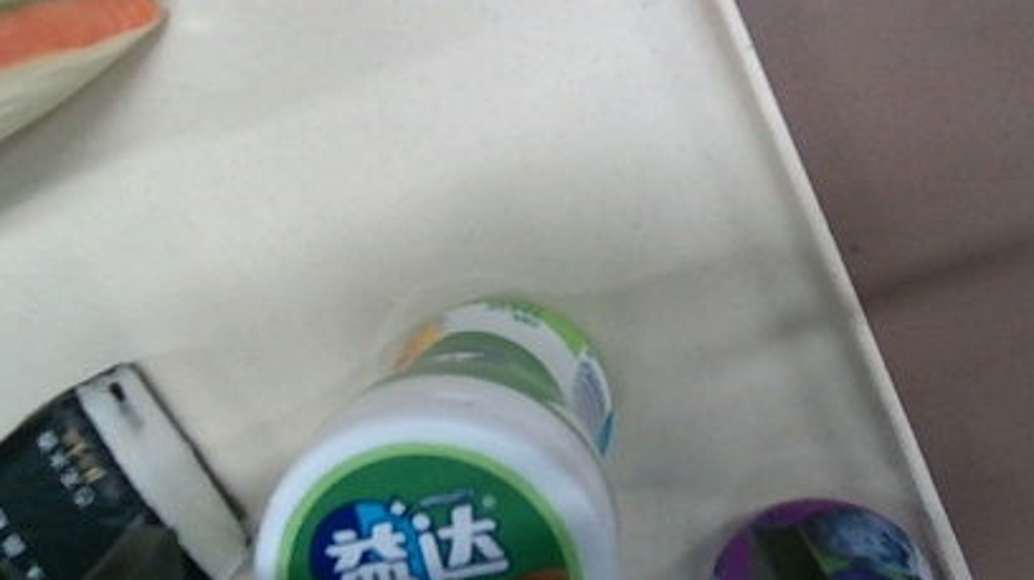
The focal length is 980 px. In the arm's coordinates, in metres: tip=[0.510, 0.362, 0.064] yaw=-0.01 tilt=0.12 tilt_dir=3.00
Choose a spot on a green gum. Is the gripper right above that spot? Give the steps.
Green gum: at (442, 566)
Spot straight below the gripper: (474, 536)
Offset right in the image ≈ -0.002 m
Offset up in the image ≈ 0.002 m
Image right, in the arm's axes = (cos(yaw), sin(yaw)) = (cos(-0.01), sin(-0.01)) = (1.000, -0.010)
Image up, in the arm's axes = (-sin(yaw), cos(yaw)) = (0.010, 1.000)
Move = offset right · image right + offset up · image up = -0.002 · (1.000, -0.010) + 0.002 · (0.010, 1.000) = (-0.002, 0.002) m
Goal = tip + move = (0.510, 0.362) + (-0.002, 0.002) = (0.508, 0.364) m
Distance to move = √((-0.002)² + 0.002²) = 0.003 m
Lined up (within 0.02 m)? 0.003 < 0.02, so yes
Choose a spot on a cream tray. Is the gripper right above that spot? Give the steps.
Cream tray: at (477, 49)
Spot straight below the gripper: (474, 536)
Offset right in the image ≈ -0.010 m
Offset up in the image ≈ 0.080 m
Image right, in the arm's axes = (cos(yaw), sin(yaw)) = (cos(-0.01), sin(-0.01)) = (1.000, -0.010)
Image up, in the arm's axes = (-sin(yaw), cos(yaw)) = (0.010, 1.000)
Move = offset right · image right + offset up · image up = -0.010 · (1.000, -0.010) + 0.080 · (0.010, 1.000) = (-0.009, 0.080) m
Goal = tip + move = (0.510, 0.362) + (-0.009, 0.080) = (0.501, 0.442) m
Distance to move = √((-0.009)² + 0.080²) = 0.081 m
Lined up (within 0.02 m)? 0.081 ≥ 0.02, so no
